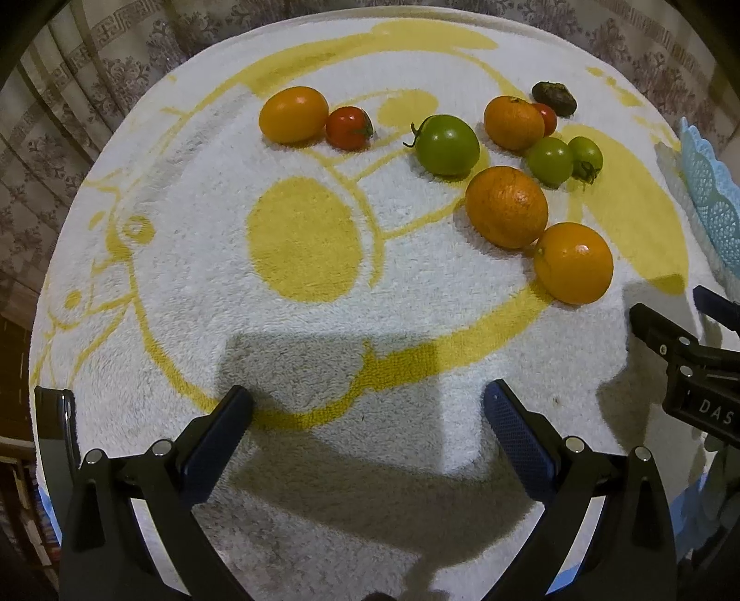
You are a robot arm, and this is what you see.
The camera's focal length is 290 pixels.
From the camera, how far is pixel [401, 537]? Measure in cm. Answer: 8.7 cm.
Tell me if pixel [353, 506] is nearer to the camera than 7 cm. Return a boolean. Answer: False
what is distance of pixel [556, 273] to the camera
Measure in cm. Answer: 10.4 cm.
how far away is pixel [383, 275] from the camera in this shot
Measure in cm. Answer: 12.4 cm.
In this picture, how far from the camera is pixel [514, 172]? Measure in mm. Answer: 104 mm.
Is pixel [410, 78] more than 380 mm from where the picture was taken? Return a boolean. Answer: False
